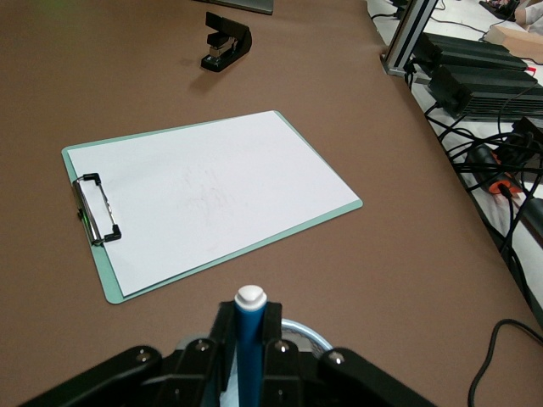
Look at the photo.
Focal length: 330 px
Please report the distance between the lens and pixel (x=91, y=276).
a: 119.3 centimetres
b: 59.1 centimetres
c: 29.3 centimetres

c

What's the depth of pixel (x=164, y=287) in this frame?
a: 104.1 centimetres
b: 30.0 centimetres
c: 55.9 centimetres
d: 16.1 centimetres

b

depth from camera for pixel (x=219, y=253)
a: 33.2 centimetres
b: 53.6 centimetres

a

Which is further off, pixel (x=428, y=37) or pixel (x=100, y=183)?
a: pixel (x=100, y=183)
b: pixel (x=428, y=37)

b

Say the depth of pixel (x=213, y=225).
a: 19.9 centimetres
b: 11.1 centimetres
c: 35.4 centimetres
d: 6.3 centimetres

c

